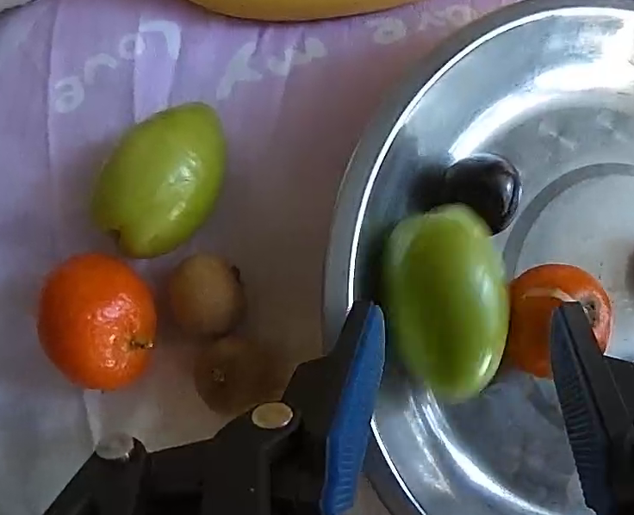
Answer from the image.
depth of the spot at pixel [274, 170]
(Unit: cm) 17.8 centimetres.
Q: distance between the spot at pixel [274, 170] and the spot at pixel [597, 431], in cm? Around 13.3 centimetres.
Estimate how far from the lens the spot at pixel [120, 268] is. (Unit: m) I'd say 0.149 metres.
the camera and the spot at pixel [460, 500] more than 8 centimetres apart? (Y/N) Y
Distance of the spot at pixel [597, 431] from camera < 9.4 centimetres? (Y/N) Y
